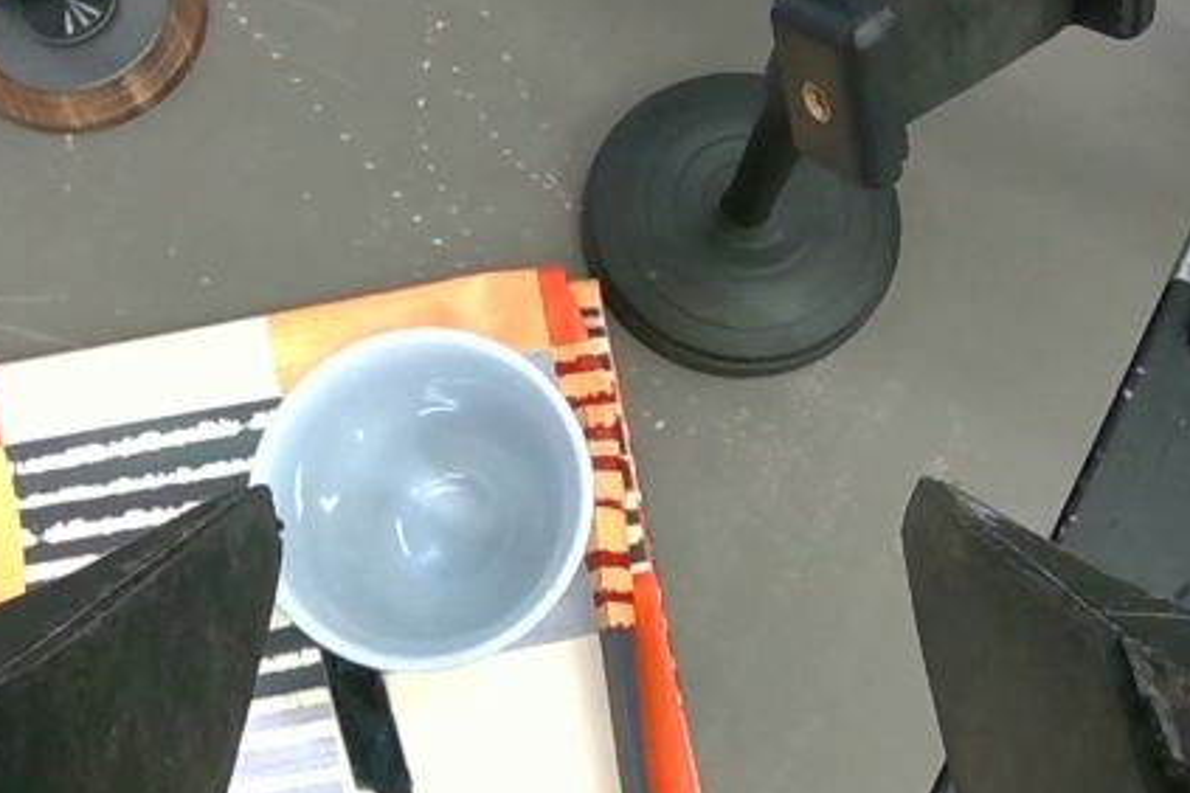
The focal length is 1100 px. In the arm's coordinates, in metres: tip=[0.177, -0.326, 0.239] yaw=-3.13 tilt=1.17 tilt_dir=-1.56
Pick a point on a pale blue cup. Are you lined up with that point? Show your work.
Pale blue cup: at (426, 462)
Where the gripper would land if lowered straight down: (584, 632)
Offset right in the picture ~ -0.049 m
Offset up in the picture ~ 0.049 m
Picture right, in the arm's axes = (cos(yaw), sin(yaw)) = (cos(-3.13), sin(-3.13)) = (-1.000, -0.012)
Picture up, in the arm's axes = (-sin(yaw), cos(yaw)) = (0.012, -1.000)
Move = offset right * picture right + offset up * picture up = -0.049 * (-1.000, -0.012) + 0.049 * (0.012, -1.000) = (0.050, -0.048) m
Goal = tip + move = (0.177, -0.326) + (0.050, -0.048) = (0.227, -0.374) m
Distance to move = sqrt(0.050**2 + (-0.048)**2) = 0.069 m
Lined up (within 0.02 m)? 0.069 >= 0.02, so no
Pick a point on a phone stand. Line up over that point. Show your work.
Phone stand: at (744, 260)
Where the gripper would land if lowered straight down: (584, 632)
Offset right in the picture ~ 0.053 m
Offset up in the picture ~ 0.122 m
Picture right, in the arm's axes = (cos(yaw), sin(yaw)) = (cos(-3.13), sin(-3.13)) = (-1.000, -0.012)
Picture up, in the arm's axes = (-sin(yaw), cos(yaw)) = (0.012, -1.000)
Move = offset right * picture right + offset up * picture up = 0.053 * (-1.000, -0.012) + 0.122 * (0.012, -1.000) = (-0.052, -0.123) m
Goal = tip + move = (0.177, -0.326) + (-0.052, -0.123) = (0.125, -0.449) m
Distance to move = sqrt((-0.052)**2 + (-0.123)**2) = 0.134 m
Already lined up (within 0.02 m)? 0.134 >= 0.02, so no
